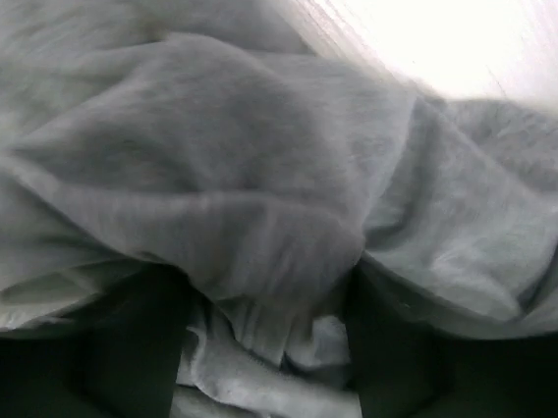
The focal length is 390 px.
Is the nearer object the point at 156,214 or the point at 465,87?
the point at 156,214

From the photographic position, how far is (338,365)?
13.5cm

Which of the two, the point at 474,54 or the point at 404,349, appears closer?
the point at 404,349

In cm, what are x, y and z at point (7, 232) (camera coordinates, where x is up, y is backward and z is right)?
(-0.7, -11.3, -8.2)

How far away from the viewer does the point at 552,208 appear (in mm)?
132

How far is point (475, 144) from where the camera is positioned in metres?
0.130

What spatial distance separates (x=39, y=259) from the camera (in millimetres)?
115

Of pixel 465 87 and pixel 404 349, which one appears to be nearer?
pixel 404 349

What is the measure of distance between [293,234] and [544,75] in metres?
0.104

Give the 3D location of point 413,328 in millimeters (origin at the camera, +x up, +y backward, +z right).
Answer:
(-21, -70, 24)

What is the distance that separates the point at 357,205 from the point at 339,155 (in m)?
0.017

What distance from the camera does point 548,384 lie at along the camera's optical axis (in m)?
0.041

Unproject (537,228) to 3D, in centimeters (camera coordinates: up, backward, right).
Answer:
(-0.7, -13.3, 8.9)

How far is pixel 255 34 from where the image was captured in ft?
0.386

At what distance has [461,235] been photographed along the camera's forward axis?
0.426 ft

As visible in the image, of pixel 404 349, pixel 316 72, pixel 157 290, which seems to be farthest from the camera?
pixel 316 72

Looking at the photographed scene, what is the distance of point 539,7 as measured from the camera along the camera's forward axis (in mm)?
124

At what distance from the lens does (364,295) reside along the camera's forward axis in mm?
102

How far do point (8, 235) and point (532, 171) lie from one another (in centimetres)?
17.2

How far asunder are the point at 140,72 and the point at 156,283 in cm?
6.0

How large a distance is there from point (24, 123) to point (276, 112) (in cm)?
8.0

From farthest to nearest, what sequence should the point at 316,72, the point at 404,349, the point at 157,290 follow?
1. the point at 316,72
2. the point at 157,290
3. the point at 404,349
